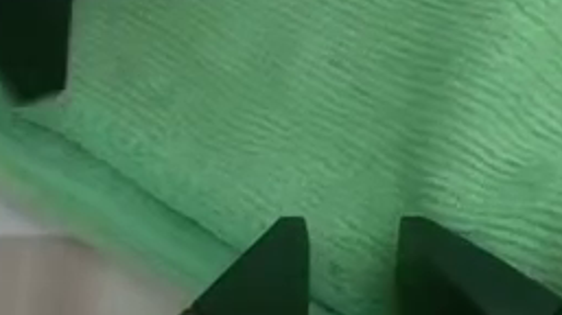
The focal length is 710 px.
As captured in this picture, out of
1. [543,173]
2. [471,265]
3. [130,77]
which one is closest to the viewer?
[471,265]

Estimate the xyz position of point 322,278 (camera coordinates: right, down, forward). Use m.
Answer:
(0.007, 0.020, 0.121)

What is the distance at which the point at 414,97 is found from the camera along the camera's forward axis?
0.128 m

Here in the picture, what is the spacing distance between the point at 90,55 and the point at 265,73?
0.037m

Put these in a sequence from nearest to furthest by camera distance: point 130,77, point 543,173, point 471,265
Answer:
1. point 471,265
2. point 543,173
3. point 130,77

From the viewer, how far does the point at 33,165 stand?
14.0 cm

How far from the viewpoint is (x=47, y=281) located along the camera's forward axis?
0.449 ft

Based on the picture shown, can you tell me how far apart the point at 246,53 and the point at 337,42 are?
1.8cm

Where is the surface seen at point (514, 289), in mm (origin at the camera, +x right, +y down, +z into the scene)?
(26, 15, 80)

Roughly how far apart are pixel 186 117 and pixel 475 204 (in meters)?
0.055

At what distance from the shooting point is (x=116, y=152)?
0.136 metres

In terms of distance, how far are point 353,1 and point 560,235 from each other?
57 millimetres

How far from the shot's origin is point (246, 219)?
0.418 feet

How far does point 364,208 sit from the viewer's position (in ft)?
0.407

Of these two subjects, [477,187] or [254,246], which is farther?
[477,187]

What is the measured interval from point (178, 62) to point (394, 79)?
42 mm

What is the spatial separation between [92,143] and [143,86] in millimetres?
15

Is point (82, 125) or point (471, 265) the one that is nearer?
point (471, 265)

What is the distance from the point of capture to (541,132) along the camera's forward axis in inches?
4.84

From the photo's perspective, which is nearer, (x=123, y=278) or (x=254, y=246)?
(x=254, y=246)

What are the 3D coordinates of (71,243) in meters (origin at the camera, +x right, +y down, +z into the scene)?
(-0.041, 0.017, 0.139)

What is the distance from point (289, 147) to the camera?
13.0 centimetres

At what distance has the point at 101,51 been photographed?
143mm
